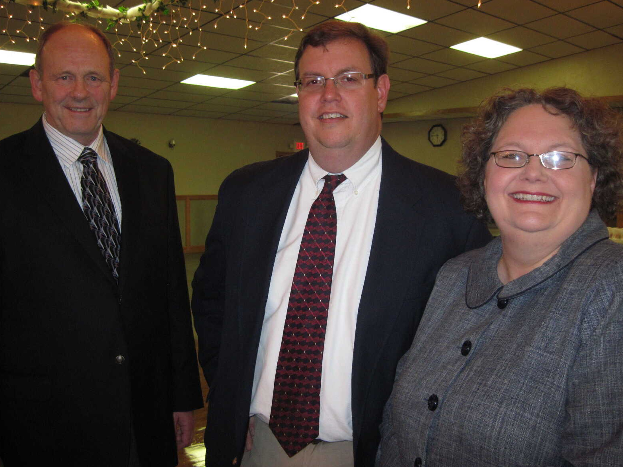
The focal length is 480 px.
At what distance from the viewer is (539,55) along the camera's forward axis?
8016mm

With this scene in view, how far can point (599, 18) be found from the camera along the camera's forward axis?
6226mm

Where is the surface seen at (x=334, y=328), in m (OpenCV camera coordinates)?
(0.07, 0.29, 1.46)

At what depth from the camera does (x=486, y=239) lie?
5.31ft

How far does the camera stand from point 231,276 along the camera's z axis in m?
1.67

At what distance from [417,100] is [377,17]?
229 inches

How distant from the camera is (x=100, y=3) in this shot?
4.83 meters

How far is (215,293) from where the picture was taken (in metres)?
1.87

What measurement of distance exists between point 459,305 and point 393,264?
0.23 m

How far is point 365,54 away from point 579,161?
78cm

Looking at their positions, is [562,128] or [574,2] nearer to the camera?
[562,128]

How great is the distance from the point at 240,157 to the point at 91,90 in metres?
12.6

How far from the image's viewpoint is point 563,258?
3.68ft

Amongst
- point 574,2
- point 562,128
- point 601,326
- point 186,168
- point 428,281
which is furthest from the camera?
point 186,168

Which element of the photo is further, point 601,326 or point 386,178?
point 386,178

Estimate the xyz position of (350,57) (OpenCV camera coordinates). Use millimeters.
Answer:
(131, -582, 1603)

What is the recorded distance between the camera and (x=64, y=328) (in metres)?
1.53

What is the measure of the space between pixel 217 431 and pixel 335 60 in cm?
129

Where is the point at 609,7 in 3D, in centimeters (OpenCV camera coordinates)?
(357, -271, 578)

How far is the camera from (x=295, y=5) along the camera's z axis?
5.10m

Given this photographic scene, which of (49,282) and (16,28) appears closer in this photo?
(49,282)

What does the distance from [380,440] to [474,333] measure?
49 centimetres

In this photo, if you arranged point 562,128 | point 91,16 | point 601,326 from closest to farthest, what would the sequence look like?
point 601,326
point 562,128
point 91,16
